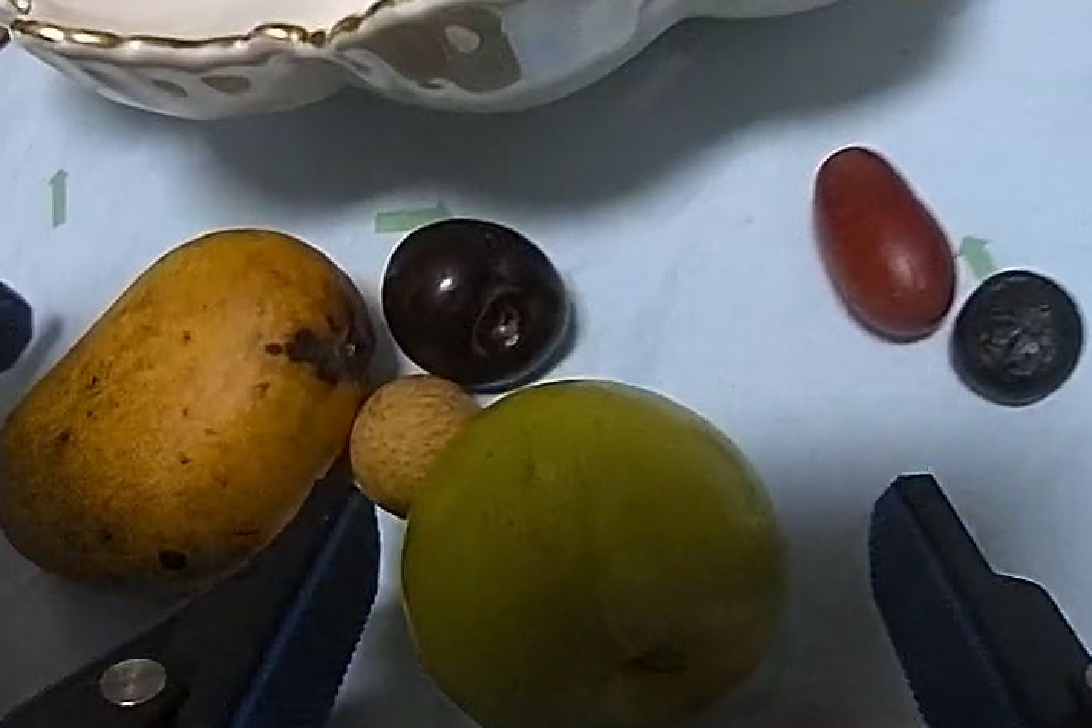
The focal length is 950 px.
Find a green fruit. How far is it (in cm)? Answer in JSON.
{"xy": [595, 554], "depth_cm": 9.7}
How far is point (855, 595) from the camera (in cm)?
12.9
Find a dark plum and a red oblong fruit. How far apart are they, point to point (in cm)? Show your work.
Dark plum: at (475, 304), depth ≈ 13.8 cm
Red oblong fruit: at (884, 249), depth ≈ 14.2 cm
Gap across the image ≈ 6.3 cm
Depth gap = 14.2 - 13.8 = 0.4 cm
Straight-line distance = √(gap across the image² + depth gap²) = √(6.3² + 0.4²) = 6.3 cm
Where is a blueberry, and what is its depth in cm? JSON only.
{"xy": [1020, 333], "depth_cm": 13.5}
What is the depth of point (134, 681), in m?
0.073
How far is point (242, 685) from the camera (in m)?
0.074
